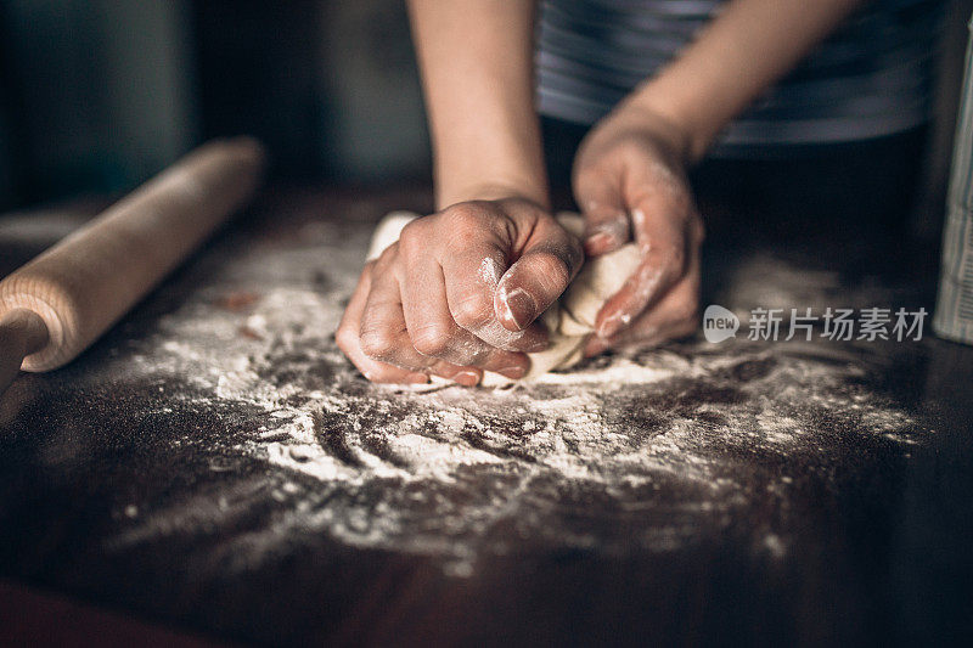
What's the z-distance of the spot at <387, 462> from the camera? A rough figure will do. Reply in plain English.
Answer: The z-distance from the camera to the spot at <387, 462> is 268 millimeters.
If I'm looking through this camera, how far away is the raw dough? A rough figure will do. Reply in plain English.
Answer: The distance between the lens and the raw dough is 339 millimeters.
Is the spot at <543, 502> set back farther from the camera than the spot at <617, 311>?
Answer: no
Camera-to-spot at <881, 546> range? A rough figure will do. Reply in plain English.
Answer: The spot at <881, 546> is at a depth of 232 millimeters.
